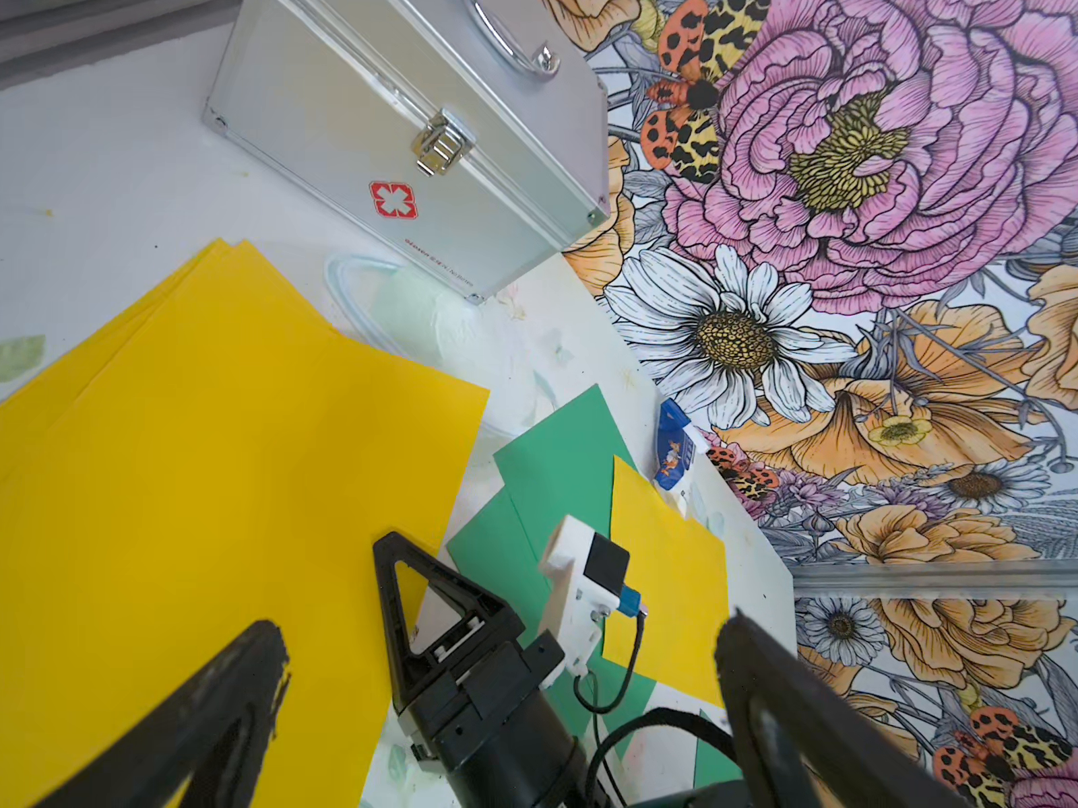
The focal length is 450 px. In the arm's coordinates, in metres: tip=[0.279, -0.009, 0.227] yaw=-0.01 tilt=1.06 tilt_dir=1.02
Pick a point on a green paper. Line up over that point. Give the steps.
Green paper: pixel (554, 466)
Going straight down, the gripper lands at: (234, 609)
Offset right in the image ~ 0.277 m
Offset up in the image ~ 0.116 m
Image right, in the arm's axes = (cos(yaw), sin(yaw)) = (cos(-0.01), sin(-0.01)) = (1.000, -0.010)
Image up, in the arm's axes = (-sin(yaw), cos(yaw)) = (0.010, 1.000)
Move = offset right * image right + offset up * image up = 0.277 * (1.000, -0.010) + 0.116 * (0.010, 1.000) = (0.278, 0.113) m
New position = tip + move = (0.279, -0.009) + (0.278, 0.113) = (0.557, 0.104) m
Distance to move = sqrt(0.278**2 + 0.113**2) = 0.300 m
Lined up before moving (within 0.02 m)? 0.300 >= 0.02, so no
